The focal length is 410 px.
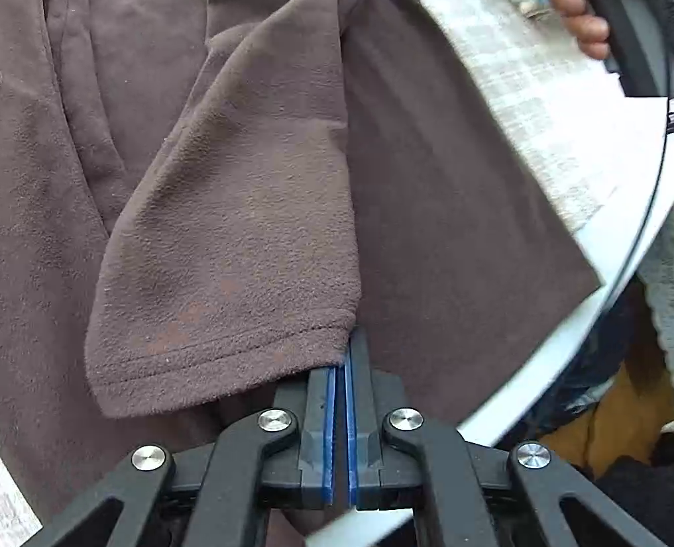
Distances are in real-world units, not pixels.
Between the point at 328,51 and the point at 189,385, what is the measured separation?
5.77 inches

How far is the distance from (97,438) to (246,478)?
0.104m

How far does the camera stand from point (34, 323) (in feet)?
0.401

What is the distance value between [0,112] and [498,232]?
26.5 cm

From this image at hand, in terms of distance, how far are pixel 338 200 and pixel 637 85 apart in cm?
18.2

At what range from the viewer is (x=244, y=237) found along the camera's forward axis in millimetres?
123

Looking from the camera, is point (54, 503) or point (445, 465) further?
point (54, 503)

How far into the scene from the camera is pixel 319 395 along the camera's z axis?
95 millimetres

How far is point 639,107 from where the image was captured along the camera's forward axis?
0.351 metres

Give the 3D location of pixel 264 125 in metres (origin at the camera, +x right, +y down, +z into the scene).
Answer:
(-0.027, -0.055, 0.143)

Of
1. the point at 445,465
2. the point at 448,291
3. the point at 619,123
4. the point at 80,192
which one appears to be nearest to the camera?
the point at 445,465

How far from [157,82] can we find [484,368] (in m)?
0.226

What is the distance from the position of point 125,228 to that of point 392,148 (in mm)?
147

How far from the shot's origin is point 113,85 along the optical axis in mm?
161

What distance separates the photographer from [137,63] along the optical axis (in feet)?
0.550

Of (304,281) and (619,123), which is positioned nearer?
(304,281)

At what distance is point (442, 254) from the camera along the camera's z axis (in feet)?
0.693

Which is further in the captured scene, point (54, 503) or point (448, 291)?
point (448, 291)

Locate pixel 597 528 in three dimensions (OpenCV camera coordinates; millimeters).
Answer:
(44, 45, 49)

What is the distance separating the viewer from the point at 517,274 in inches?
8.90

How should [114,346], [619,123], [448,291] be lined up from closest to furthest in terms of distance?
[114,346] < [448,291] < [619,123]

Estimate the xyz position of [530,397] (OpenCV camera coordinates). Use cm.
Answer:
(11.3, 7.6, 21.5)

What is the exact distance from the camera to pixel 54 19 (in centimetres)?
14.7
